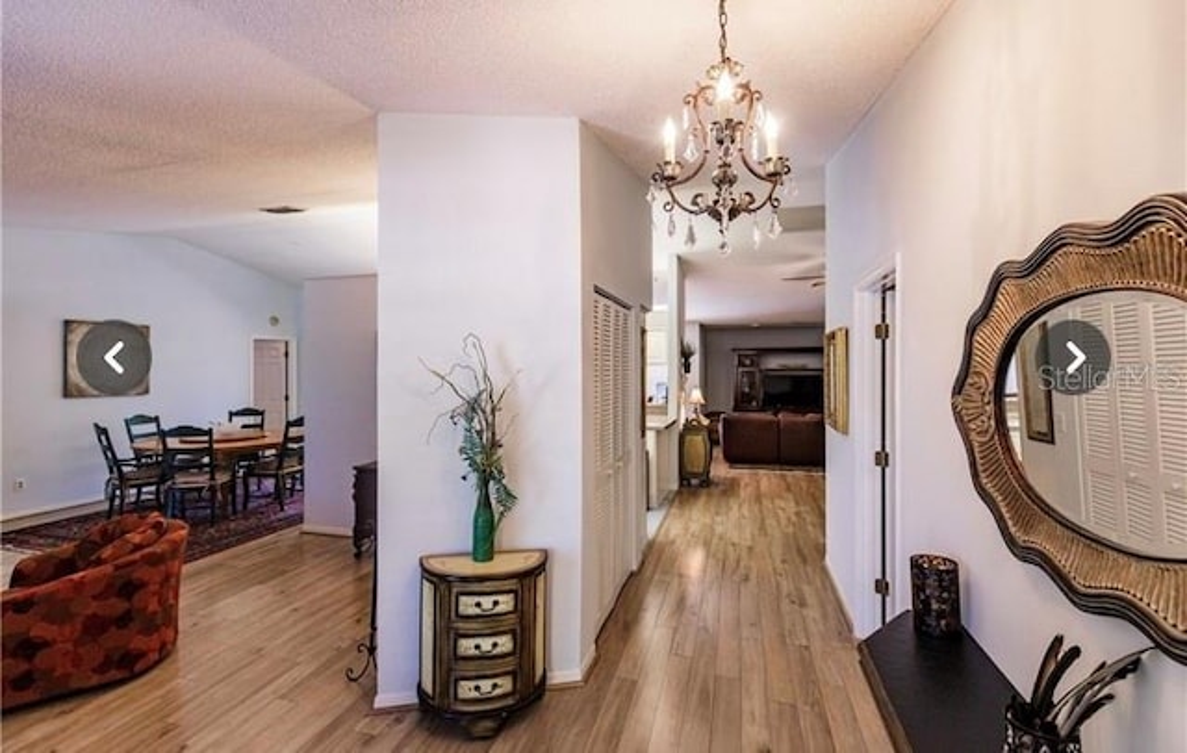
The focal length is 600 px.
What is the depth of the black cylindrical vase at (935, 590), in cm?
185.6
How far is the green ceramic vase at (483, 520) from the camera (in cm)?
273.4
